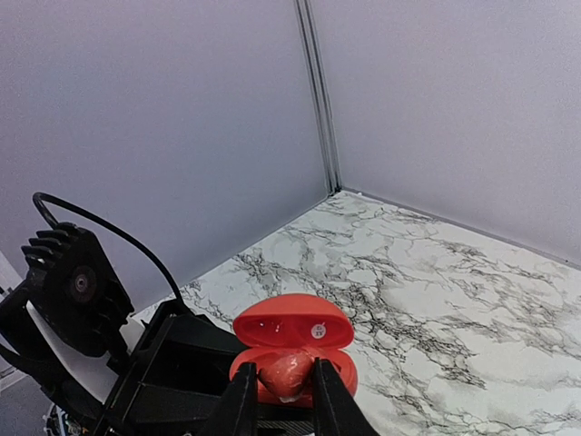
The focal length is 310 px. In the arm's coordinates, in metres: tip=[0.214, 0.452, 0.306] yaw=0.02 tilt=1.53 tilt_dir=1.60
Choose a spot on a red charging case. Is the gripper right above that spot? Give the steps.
Red charging case: pixel (291, 322)
Spot straight below the gripper: (289, 383)
Offset right in the image ~ 0.002 m
Offset up in the image ~ 0.020 m
Image right, in the arm's axes = (cos(yaw), sin(yaw)) = (cos(0.02), sin(0.02)) = (1.000, 0.020)
Image up, in the arm's axes = (-sin(yaw), cos(yaw)) = (-0.020, 1.000)
Move = offset right * image right + offset up * image up = 0.002 * (1.000, 0.020) + 0.020 * (-0.020, 1.000) = (0.002, 0.020) m
Target = tip + move = (0.214, 0.452) + (0.002, 0.020) = (0.216, 0.472) m
Length of the move = sqrt(0.002**2 + 0.020**2) = 0.02010 m
Lined up (within 0.02 m)? 0.02010 >= 0.02, so no
